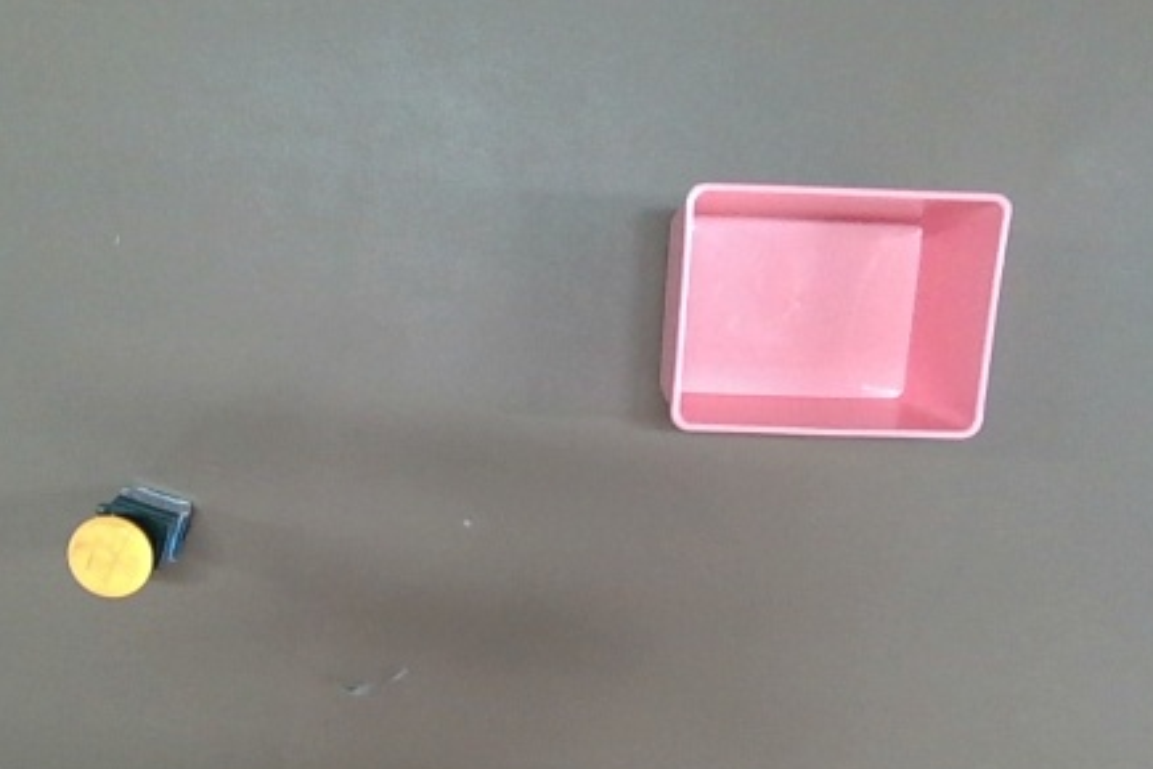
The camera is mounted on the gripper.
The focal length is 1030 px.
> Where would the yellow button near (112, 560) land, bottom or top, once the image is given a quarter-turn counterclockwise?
bottom
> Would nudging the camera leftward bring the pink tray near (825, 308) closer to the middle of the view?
no
